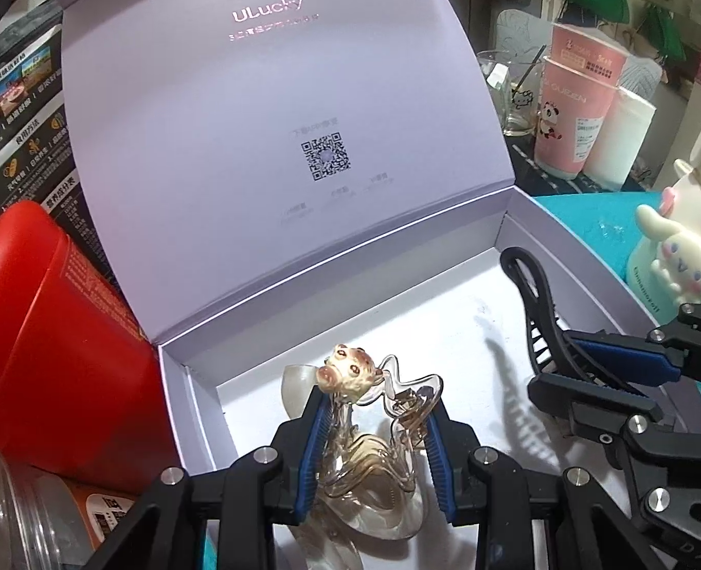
Judging by eye, the spot at pixel [391, 169] is 0.145m from the camera.
In this photo, of the spot at pixel [389, 534] and the spot at pixel [512, 202], the more distant one is the spot at pixel [512, 202].
The distance from the camera to the spot at pixel [212, 427] exceeds that to the spot at pixel [178, 88] by 0.029m.
The depth at the spot at pixel [337, 358] is 0.101m.
The z-distance from the camera to the spot at pixel [529, 226] is 0.171m.
